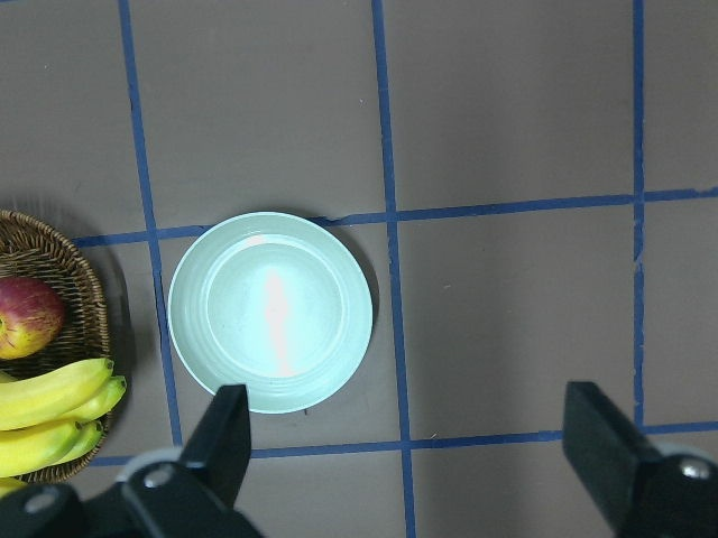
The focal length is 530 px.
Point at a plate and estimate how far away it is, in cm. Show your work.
Pixel: (270, 303)
Opposite edges: (176, 271), (365, 352)
Span in the image = √((365 − 176)² + (352 − 271)²) = 206 px
Actual span ≈ 19.7 cm
Distance from the camera = focal length × actual span / span in the image = 530 × 19.7 / 206 = 50.7 cm
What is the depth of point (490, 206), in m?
0.508
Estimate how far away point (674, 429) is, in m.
0.535
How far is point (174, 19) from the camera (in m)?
0.492
